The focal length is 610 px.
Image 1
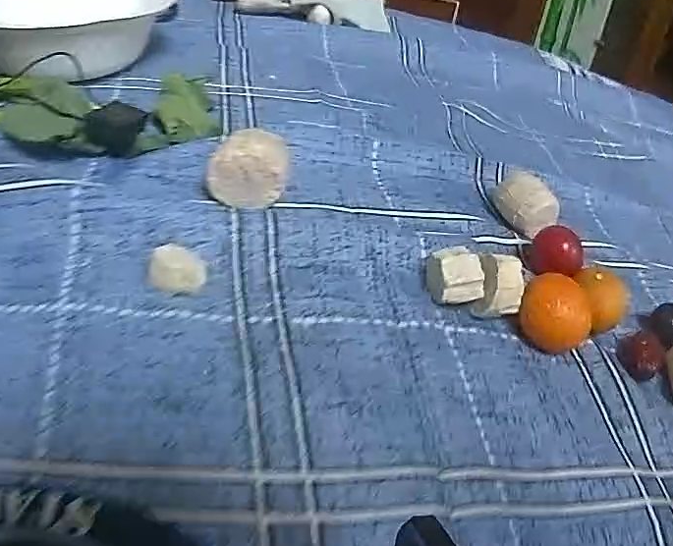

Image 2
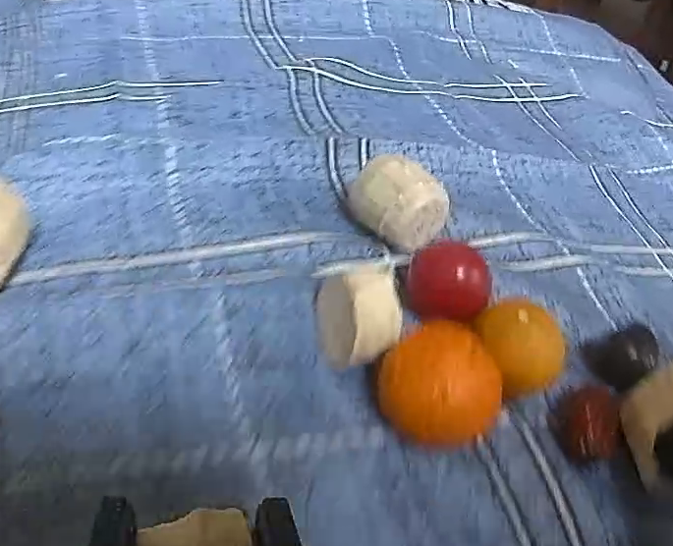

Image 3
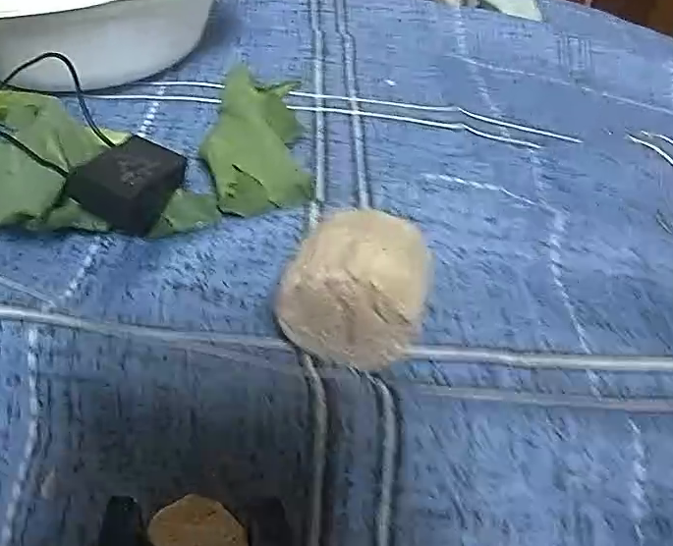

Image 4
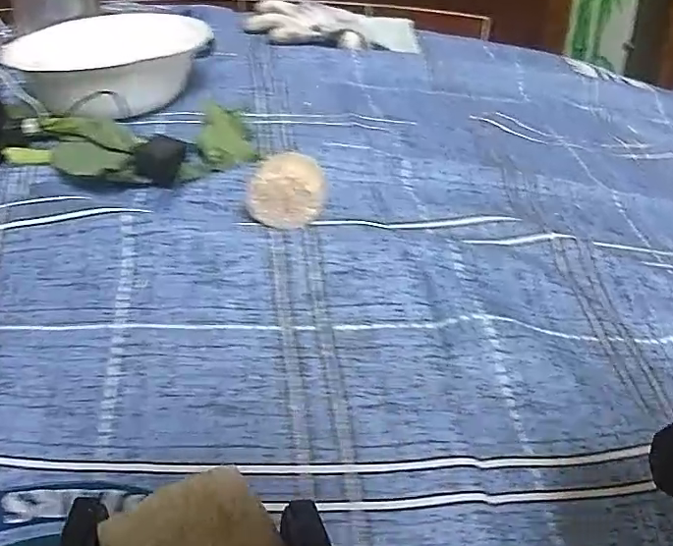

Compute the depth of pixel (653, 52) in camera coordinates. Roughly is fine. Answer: 100cm
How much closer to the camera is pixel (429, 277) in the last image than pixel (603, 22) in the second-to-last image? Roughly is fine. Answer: 13cm
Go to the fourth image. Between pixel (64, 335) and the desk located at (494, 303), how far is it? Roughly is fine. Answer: 19cm
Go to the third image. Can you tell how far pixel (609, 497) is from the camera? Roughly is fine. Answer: 14cm
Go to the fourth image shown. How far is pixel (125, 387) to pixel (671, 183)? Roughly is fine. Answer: 43cm
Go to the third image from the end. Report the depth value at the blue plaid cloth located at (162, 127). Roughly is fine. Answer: 26cm
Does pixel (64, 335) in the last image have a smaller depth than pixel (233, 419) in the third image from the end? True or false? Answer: False
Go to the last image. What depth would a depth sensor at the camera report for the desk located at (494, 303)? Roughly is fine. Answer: 28cm
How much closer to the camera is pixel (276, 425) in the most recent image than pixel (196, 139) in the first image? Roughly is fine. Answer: 11cm
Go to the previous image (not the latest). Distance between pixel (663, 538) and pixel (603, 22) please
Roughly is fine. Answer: 41cm
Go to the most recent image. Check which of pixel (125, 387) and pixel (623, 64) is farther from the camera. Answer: Pixel (623, 64)
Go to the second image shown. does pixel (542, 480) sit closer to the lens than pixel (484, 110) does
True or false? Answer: True
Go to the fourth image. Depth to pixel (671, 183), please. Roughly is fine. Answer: 43cm
